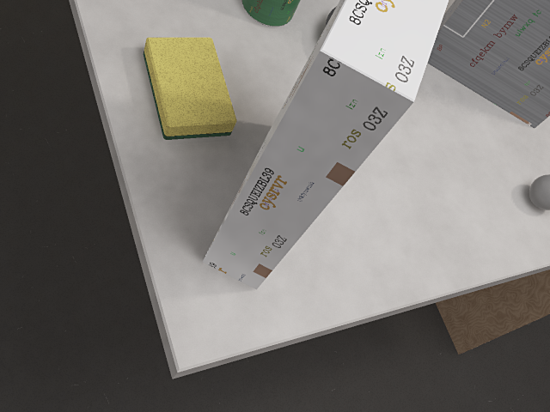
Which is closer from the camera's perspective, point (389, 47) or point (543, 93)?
point (389, 47)

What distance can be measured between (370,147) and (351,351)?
1.321 m

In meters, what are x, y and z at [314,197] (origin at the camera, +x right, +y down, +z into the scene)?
(0.028, -0.006, 0.431)

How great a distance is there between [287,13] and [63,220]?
3.304ft

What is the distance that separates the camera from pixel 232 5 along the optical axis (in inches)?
29.19

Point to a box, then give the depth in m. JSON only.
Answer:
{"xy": [326, 129], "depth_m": 0.372}

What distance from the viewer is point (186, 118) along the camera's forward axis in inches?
24.12

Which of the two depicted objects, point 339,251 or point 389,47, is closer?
point 389,47

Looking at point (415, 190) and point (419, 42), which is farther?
point (415, 190)

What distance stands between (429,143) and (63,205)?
1088mm

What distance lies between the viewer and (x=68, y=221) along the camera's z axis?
153.7 centimetres

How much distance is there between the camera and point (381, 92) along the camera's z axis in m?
0.333

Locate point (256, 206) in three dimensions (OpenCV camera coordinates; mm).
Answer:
(-14, 0, 467)

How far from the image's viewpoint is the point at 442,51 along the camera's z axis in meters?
0.781

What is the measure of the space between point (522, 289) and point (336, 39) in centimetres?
129.2

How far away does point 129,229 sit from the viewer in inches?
62.11

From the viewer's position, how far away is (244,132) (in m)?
0.660

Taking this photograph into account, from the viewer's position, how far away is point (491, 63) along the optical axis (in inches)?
30.03
